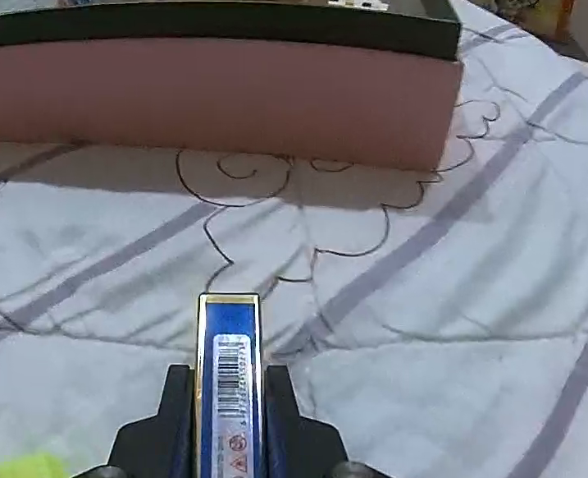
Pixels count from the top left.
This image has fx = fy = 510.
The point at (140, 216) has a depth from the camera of 16.0 centimeters.
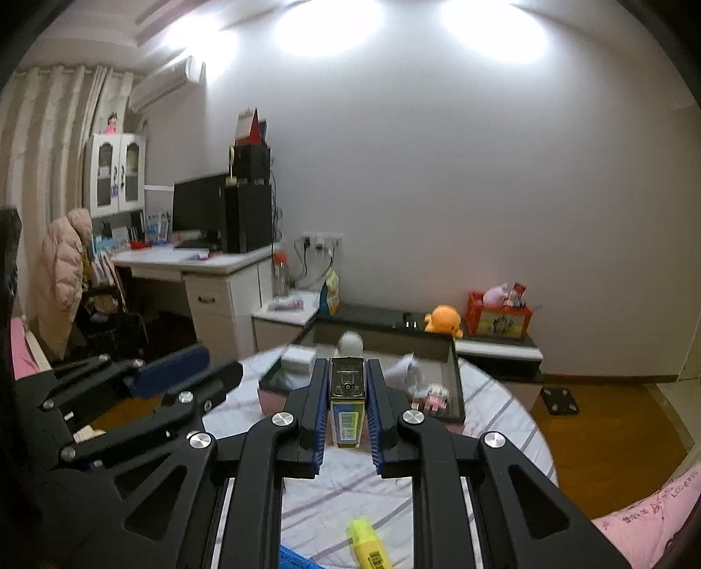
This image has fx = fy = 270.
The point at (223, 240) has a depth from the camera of 127.8 centimeters.
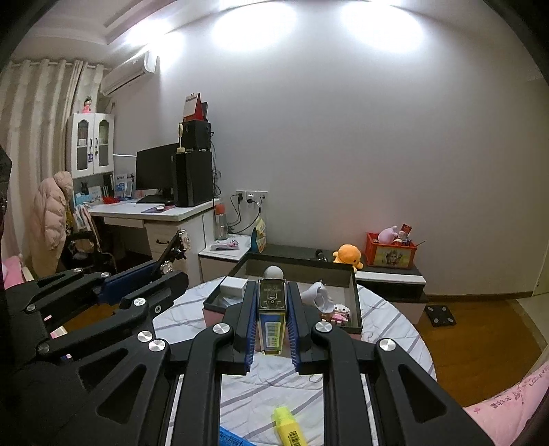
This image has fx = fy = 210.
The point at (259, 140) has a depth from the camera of 138.6 centimeters.
